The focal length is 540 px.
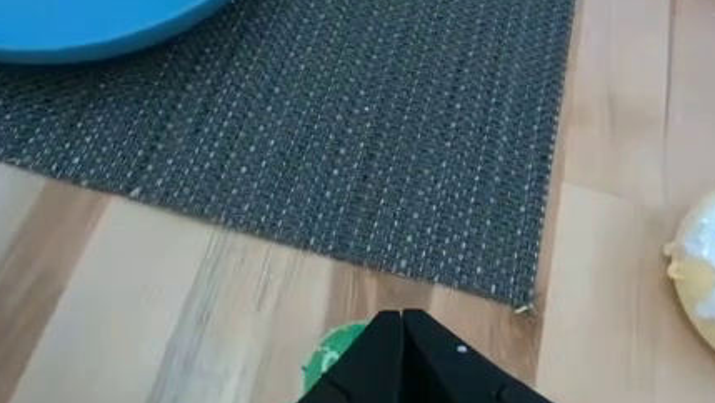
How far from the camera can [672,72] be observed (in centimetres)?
25.5

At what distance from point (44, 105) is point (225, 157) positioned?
77mm

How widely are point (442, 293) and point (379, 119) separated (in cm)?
7.8

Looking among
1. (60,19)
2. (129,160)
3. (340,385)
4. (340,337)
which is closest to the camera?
(340,385)

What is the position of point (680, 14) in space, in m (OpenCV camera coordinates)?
(0.159, -0.092, 0.272)

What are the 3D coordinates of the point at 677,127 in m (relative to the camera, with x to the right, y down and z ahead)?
(0.141, -0.033, 0.241)

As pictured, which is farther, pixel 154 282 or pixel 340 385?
pixel 154 282

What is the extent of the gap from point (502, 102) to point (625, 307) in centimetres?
9.9

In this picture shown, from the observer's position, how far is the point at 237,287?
19.2cm

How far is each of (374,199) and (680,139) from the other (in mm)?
140

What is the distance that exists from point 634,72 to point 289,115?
0.523ft

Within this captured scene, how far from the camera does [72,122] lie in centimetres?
21.6

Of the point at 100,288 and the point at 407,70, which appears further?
the point at 407,70

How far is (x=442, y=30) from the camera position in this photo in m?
0.25

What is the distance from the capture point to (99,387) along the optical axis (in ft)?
0.57

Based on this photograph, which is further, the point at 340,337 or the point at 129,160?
the point at 129,160

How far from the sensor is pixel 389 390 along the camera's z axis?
70 millimetres

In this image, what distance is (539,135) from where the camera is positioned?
23.2 centimetres

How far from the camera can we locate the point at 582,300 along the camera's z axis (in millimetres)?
200

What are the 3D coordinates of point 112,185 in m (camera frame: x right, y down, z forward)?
(-0.093, -0.006, 0.205)

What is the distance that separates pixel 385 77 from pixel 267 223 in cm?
8.5

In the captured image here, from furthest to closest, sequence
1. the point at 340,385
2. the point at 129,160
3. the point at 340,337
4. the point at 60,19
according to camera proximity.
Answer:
the point at 60,19, the point at 129,160, the point at 340,337, the point at 340,385

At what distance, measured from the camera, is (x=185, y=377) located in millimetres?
177
